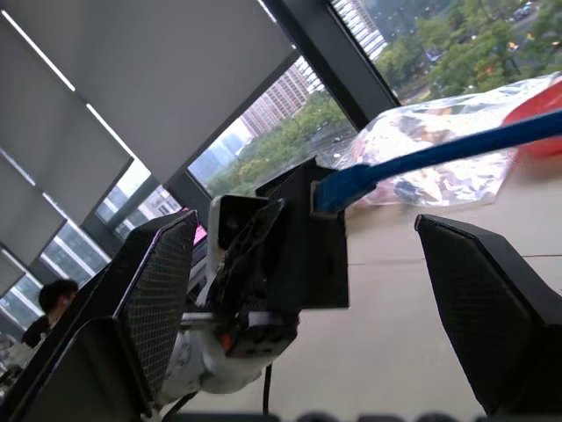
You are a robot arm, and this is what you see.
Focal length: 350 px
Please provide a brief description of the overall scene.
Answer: The photo shows a tilted view of an indoor space beside a row of windows, several of which are covered by grey blinds. Black gripper fingers frame a pale surface on which dark equipment and clear plastic material can be seen. Buildings and greenery are visible outside.
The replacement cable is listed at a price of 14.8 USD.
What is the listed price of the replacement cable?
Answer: The listed price of the replacement cable is 14.8 USD.
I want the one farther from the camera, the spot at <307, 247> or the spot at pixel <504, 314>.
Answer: spot at <307, 247>
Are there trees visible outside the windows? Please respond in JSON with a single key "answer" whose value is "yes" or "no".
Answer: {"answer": "yes"}
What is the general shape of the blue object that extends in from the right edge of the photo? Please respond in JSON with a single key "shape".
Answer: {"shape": "long and thin"}
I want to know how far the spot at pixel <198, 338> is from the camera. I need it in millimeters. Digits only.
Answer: 248
